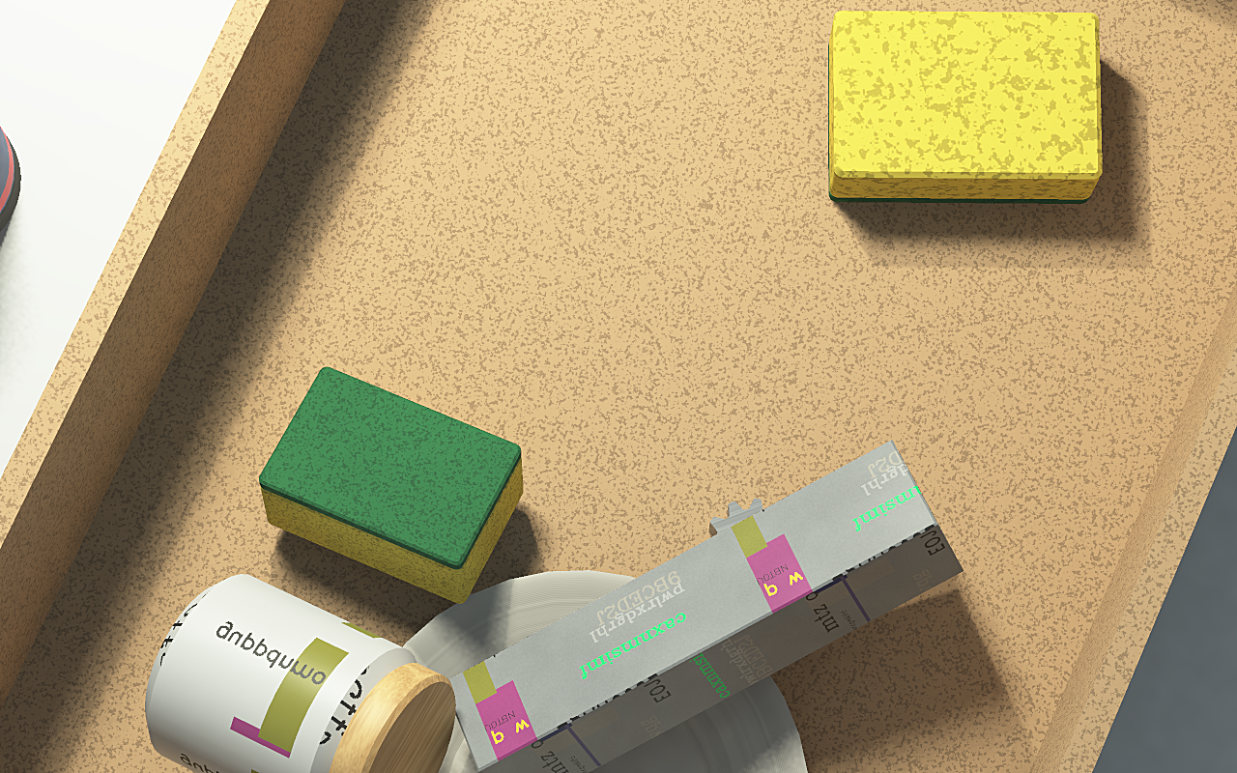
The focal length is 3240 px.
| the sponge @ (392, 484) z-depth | 1.24 metres |
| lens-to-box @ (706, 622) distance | 1.21 metres |
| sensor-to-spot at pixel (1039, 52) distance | 1.28 metres |
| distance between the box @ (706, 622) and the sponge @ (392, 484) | 0.13 metres |
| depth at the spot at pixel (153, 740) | 1.21 metres |
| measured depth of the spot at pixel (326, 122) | 1.32 metres |
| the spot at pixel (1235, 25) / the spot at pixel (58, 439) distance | 0.51 metres |
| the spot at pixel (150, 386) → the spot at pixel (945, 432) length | 0.32 metres |
